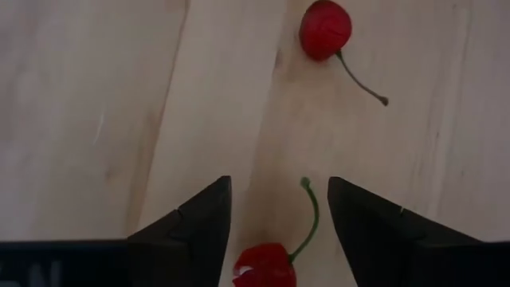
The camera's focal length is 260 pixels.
To point right at the stemmed red cherry at (263, 267), I need to shift 0.007 meters left and 0.028 meters down.
The distance from the camera to the stemmed red cherry at (263, 267) comes out to 0.107 meters.
